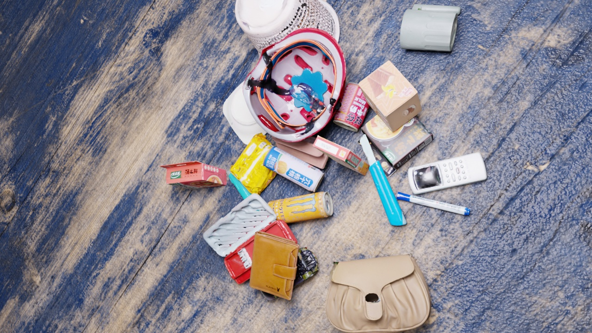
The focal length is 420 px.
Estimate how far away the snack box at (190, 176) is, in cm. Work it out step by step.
Edge pixels: (165, 176), (226, 173)
Real size across the view ≈ 15.1 cm
Size in the image = √((226 − 165)² + (176 − 173)²) = 61 px
Distance from the camera = focal length × real size / size in the image = 420 × 15.1 / 61 = 104.0 cm
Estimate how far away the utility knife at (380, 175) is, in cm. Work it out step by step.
Edge pixels: (361, 137), (400, 225)
Real size across the view ≈ 20.5 cm
Size in the image = √((400 − 361)² + (225 − 137)²) = 96 px
Distance from the camera = focal length × real size / size in the image = 420 × 20.5 / 96 = 89.7 cm
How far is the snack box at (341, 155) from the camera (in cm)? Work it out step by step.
Edge pixels: (314, 141), (368, 168)
Real size across the view ≈ 12.7 cm
Size in the image = √((368 − 314)² + (168 − 141)²) = 60 px
Distance from the camera = focal length × real size / size in the image = 420 × 12.7 / 60 = 88.9 cm
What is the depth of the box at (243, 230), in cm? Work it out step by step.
Edge pixels: (226, 268), (286, 223)
Real size across the view ≈ 17.2 cm
Size in the image = √((286 − 226)² + (268 − 223)²) = 75 px
Distance from the camera = focal length × real size / size in the image = 420 × 17.2 / 75 = 96.3 cm
